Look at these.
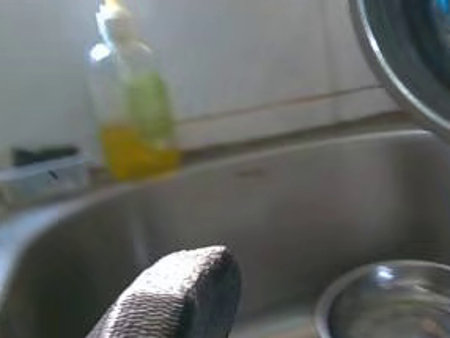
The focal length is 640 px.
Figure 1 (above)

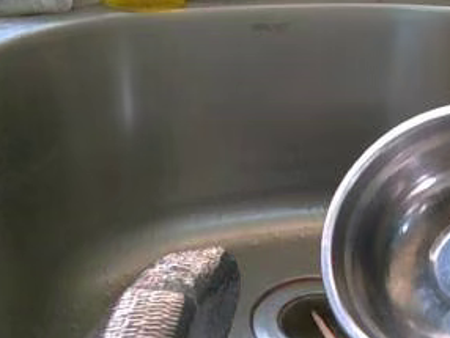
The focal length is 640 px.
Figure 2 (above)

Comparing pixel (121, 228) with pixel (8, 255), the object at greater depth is pixel (121, 228).
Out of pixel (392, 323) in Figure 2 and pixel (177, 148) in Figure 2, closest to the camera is pixel (392, 323) in Figure 2.
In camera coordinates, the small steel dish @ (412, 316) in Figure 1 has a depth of 57.4 centimeters.
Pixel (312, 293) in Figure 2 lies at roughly 51.4 centimeters from the camera.
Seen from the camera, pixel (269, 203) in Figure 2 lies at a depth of 58.6 centimeters.
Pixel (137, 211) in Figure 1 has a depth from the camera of 61.9 centimeters.
